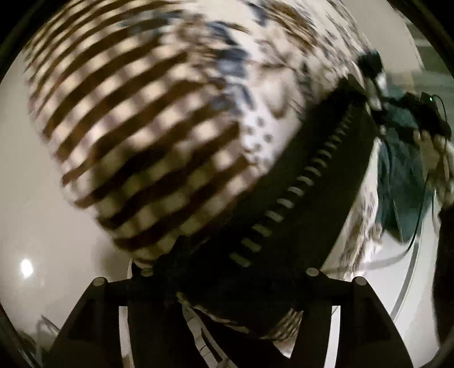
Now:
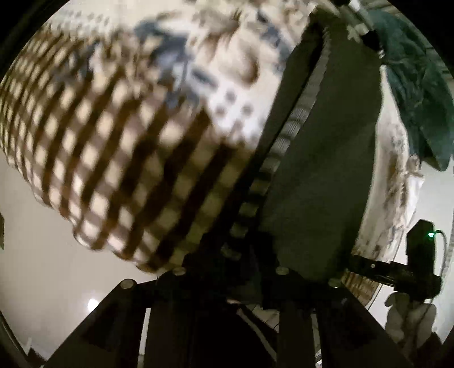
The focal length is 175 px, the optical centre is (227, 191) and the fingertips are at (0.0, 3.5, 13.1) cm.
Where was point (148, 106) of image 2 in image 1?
[199, 96]
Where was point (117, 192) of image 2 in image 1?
[135, 159]
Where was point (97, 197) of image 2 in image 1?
[113, 154]
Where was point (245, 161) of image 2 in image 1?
[253, 179]
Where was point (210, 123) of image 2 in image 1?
[239, 137]
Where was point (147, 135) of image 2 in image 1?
[188, 120]
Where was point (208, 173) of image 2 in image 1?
[221, 177]
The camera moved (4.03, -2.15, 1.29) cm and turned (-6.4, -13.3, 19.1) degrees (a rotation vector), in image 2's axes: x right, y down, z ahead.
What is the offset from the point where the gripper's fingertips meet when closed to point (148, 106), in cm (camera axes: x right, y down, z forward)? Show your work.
Match in image 1: (199, 96)
Lens distortion: too large to triangulate
Depth by eye ≈ 11.7 cm
Right of the camera ≈ -6.2 cm
Down from the camera ≈ -6.8 cm
Offset = (right, down, depth) - fingertips = (-6.2, -6.8, 11.7) - (0.0, 3.5, 13.1) = (-6.2, -10.3, -1.4) cm
Between the fingers? no
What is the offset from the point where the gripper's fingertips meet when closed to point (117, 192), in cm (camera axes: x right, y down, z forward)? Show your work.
Match in image 1: (135, 159)
Lens distortion: too large to triangulate
Depth by eye ≈ 12.2 cm
Right of the camera ≈ -8.9 cm
Down from the camera ≈ 0.1 cm
Offset = (right, down, depth) - fingertips = (-8.9, 0.1, 12.2) - (0.0, 3.5, 13.1) = (-8.9, -3.4, -0.9) cm
Between the fingers? no
